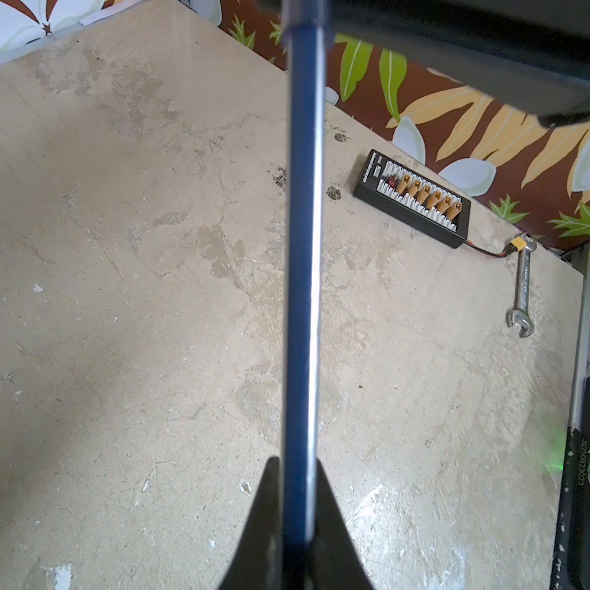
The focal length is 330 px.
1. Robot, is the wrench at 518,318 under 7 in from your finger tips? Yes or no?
No.
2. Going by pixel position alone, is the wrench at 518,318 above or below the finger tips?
Above.
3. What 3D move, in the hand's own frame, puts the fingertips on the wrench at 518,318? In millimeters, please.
259 mm right, 108 mm down, 262 mm forward.
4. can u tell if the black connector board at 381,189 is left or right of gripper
Right.
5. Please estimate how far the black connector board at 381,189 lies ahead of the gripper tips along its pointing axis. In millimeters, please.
336 mm.
